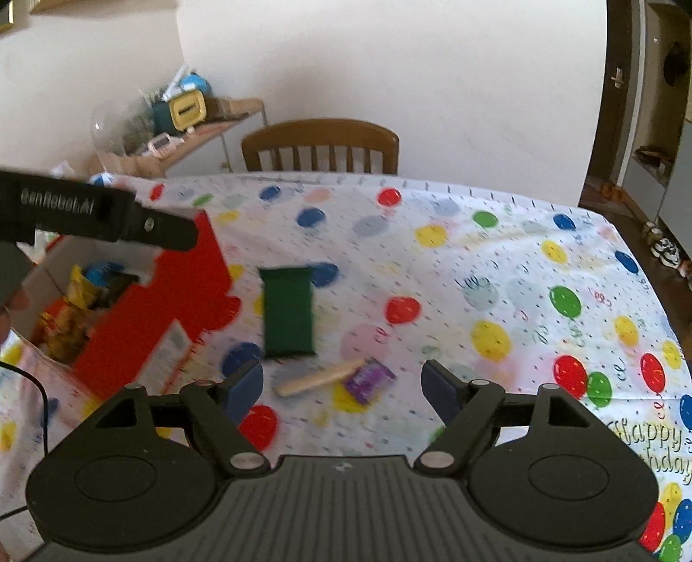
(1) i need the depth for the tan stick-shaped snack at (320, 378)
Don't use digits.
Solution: eleven inches
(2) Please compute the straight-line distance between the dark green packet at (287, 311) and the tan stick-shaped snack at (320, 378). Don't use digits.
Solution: three inches
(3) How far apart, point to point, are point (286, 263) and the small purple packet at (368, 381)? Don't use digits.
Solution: eight inches
